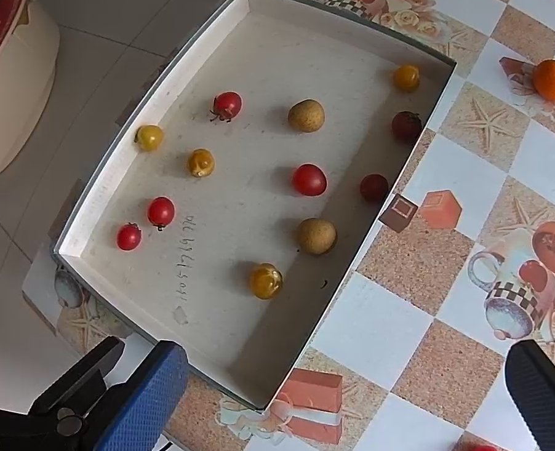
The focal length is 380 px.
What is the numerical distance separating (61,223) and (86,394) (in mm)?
264

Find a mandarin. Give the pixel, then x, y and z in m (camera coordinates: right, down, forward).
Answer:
(553, 80), at (0.224, -0.127, 0.238)

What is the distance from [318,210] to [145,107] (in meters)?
0.17

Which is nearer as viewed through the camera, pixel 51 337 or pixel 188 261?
pixel 188 261

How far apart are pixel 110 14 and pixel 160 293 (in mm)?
1375

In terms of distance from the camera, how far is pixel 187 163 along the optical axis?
28.7 cm

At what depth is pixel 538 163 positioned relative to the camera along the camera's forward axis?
252mm

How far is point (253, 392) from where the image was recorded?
248 millimetres

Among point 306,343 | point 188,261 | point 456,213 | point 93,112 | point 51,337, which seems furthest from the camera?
point 93,112

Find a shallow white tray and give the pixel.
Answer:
(256,20)

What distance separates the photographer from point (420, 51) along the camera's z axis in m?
0.26

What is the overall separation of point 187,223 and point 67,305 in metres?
0.14

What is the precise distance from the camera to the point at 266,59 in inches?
12.36

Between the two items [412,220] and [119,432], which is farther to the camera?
[412,220]

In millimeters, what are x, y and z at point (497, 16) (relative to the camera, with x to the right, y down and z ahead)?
(209, -214, 289)

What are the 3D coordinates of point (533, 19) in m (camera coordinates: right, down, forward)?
(0.252, -0.220, 0.282)

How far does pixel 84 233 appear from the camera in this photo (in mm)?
299

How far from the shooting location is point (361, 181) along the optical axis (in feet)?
0.87

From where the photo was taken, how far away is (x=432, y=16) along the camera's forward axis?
0.985ft
